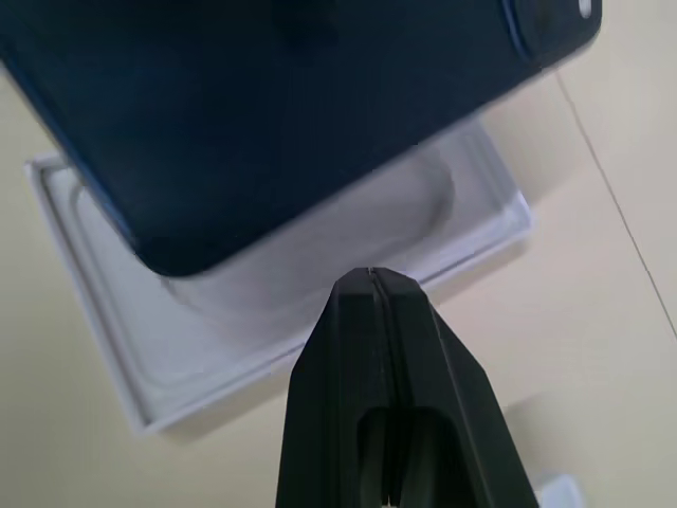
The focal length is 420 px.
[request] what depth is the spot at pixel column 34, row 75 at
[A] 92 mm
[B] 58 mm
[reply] A
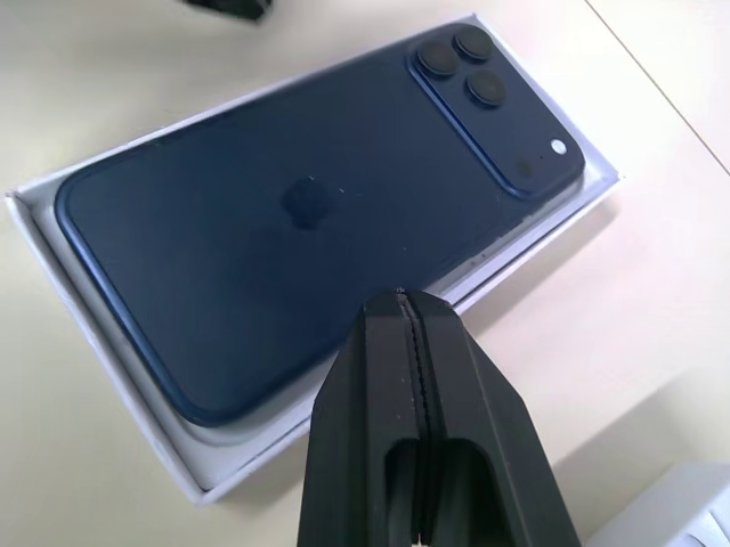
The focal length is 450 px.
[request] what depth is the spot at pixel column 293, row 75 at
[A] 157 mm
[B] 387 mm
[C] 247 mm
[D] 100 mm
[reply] A
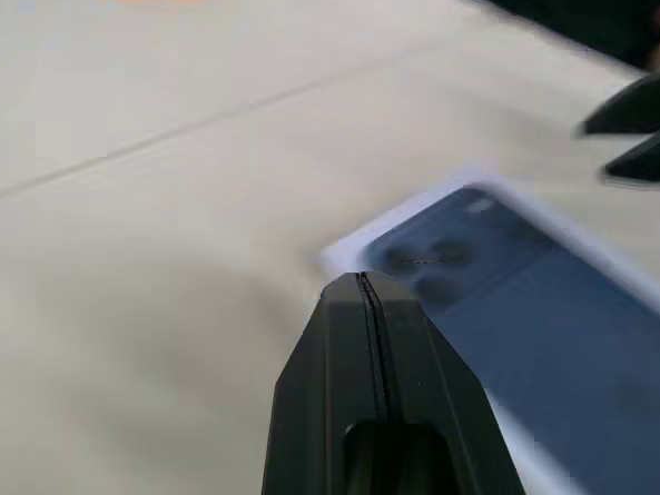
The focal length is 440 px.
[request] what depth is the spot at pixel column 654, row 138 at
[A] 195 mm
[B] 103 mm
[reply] A
